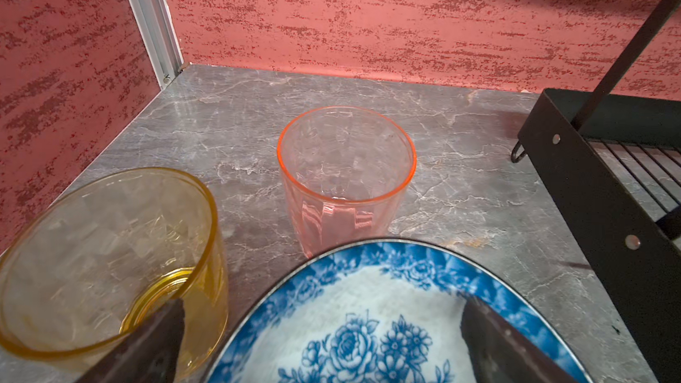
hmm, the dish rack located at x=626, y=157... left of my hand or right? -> right
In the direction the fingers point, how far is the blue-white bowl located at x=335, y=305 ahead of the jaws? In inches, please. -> 0.4
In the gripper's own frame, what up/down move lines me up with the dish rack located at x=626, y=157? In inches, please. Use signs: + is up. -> -1.6
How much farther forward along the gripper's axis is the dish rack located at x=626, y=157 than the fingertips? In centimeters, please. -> 18.1
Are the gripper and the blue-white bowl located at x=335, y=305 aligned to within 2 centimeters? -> Yes.
